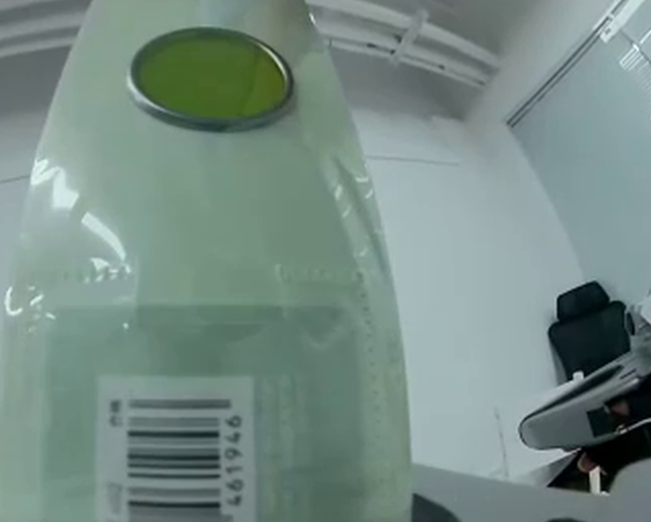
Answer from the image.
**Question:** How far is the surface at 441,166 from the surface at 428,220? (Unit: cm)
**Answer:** 55.0cm

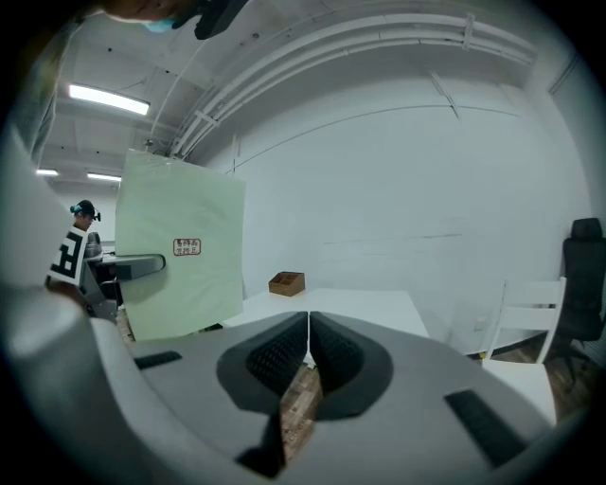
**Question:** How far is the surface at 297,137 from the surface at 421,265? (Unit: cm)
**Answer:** 155.4cm

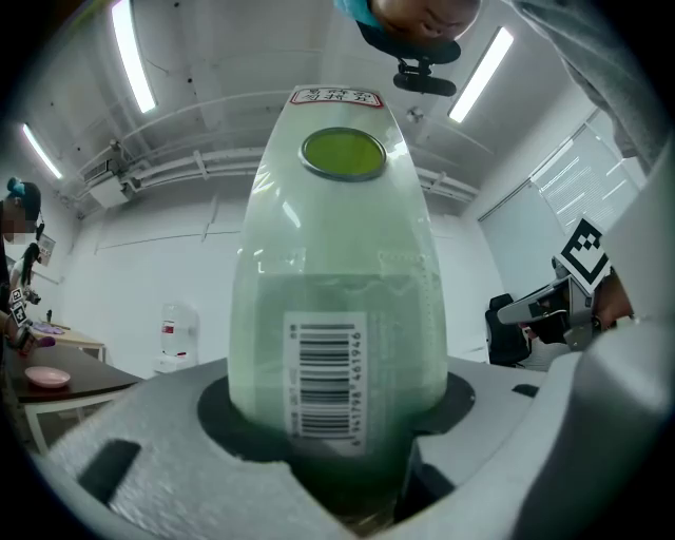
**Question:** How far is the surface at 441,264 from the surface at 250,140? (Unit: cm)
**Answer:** 321.4cm

